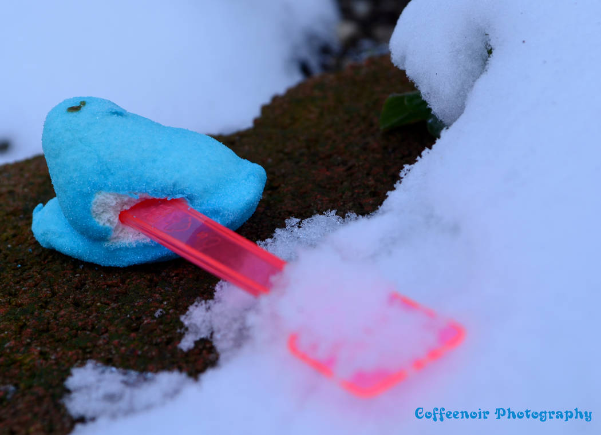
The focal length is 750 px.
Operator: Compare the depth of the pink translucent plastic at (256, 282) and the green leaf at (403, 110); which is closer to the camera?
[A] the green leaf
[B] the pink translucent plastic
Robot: [B]
